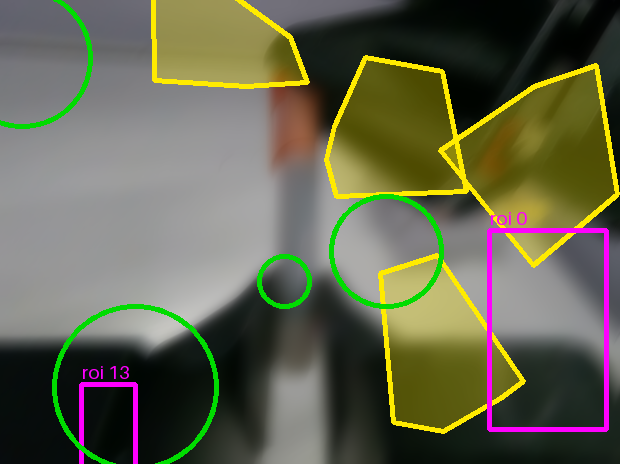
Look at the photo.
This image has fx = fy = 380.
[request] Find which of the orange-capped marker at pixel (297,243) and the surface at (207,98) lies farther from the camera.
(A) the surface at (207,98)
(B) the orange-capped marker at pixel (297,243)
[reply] A
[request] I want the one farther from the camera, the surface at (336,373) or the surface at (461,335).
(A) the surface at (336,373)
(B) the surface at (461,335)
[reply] B
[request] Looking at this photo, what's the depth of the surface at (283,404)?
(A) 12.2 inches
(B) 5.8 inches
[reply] A
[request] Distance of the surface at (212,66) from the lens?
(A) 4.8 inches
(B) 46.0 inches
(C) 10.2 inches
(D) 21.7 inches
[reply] D
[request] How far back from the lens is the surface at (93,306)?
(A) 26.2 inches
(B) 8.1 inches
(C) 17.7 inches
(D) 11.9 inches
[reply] D
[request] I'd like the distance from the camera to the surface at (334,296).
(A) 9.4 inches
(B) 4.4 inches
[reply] B
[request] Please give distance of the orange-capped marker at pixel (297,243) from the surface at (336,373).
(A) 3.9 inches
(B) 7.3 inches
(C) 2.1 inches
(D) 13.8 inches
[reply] A
